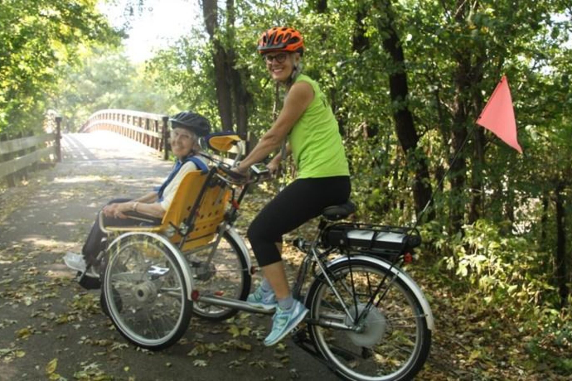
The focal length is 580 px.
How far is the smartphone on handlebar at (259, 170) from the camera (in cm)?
399.0
